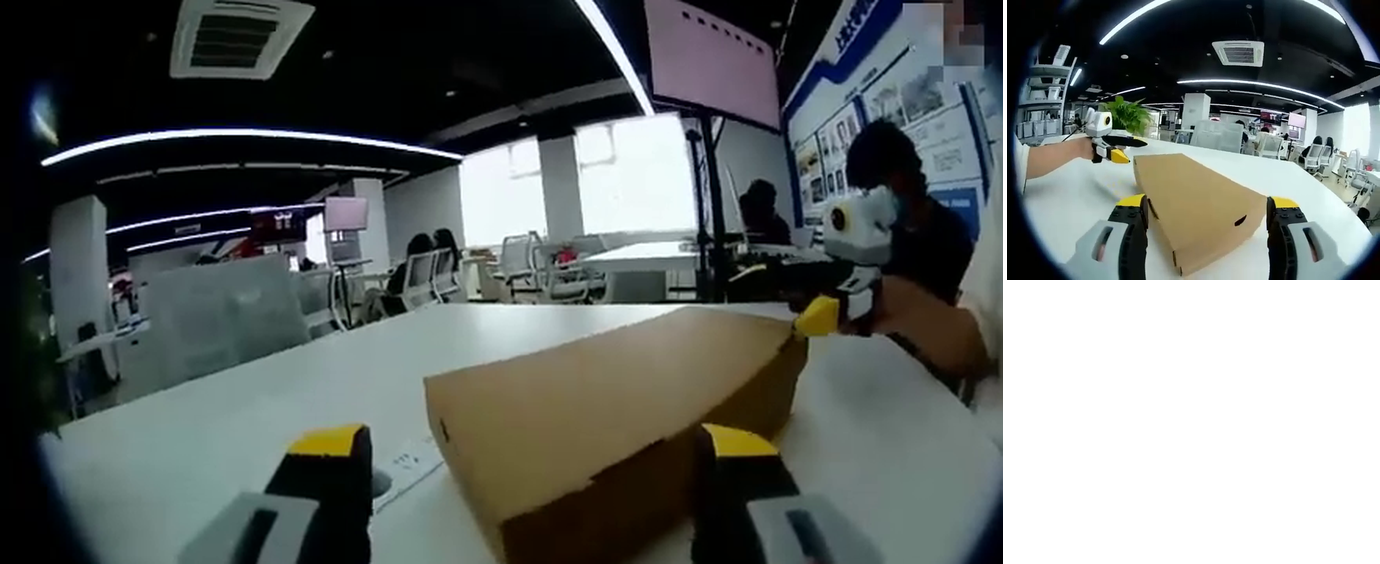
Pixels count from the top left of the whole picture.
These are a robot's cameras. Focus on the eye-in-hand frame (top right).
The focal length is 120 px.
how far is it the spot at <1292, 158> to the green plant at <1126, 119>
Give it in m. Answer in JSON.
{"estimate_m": 3.602}
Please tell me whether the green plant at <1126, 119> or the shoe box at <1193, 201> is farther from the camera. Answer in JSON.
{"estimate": "green plant"}
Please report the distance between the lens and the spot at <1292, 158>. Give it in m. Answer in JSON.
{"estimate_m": 2.694}
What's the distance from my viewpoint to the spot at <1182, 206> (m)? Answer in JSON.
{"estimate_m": 0.132}
